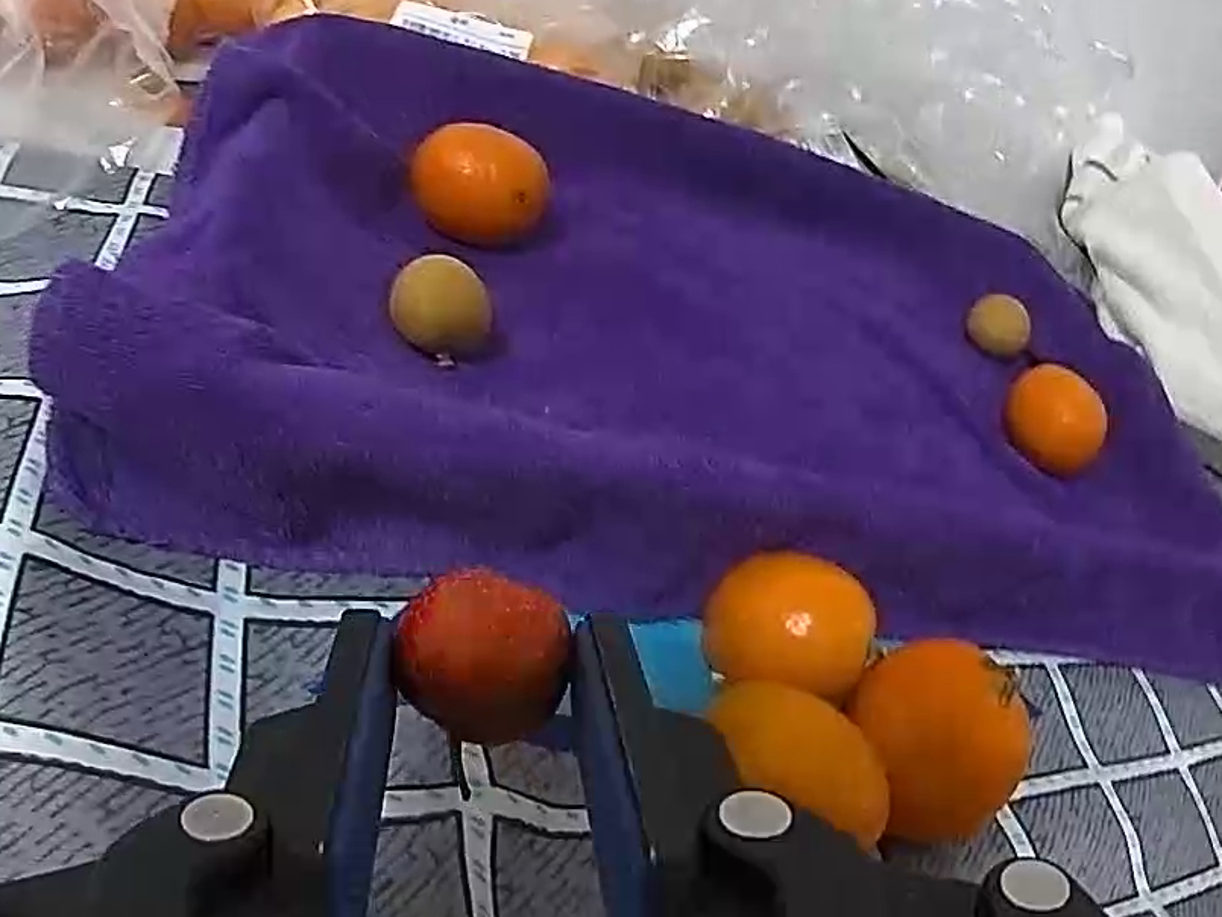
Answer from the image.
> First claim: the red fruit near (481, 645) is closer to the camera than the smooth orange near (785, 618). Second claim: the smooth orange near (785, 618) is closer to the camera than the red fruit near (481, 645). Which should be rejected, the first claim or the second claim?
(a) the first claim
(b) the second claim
b
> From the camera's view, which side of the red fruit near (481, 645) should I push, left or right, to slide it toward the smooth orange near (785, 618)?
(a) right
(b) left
b
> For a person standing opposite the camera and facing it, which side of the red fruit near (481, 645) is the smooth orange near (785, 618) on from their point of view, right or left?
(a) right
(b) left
b
